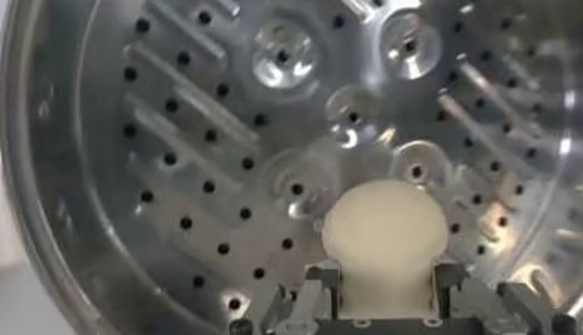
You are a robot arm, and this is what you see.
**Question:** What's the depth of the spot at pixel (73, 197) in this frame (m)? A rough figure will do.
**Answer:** 0.25

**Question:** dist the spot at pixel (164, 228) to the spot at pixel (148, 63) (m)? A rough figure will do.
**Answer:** 0.09

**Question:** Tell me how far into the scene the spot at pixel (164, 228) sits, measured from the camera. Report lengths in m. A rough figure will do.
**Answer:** 0.27

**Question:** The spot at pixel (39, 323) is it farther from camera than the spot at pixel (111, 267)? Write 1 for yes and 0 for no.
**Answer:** 1

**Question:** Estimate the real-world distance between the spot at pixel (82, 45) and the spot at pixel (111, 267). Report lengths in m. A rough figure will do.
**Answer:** 0.11

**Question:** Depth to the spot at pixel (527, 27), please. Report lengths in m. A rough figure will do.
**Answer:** 0.28

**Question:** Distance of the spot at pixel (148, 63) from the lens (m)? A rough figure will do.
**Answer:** 0.26

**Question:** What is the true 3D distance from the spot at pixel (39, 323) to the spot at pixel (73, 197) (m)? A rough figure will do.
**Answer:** 0.23

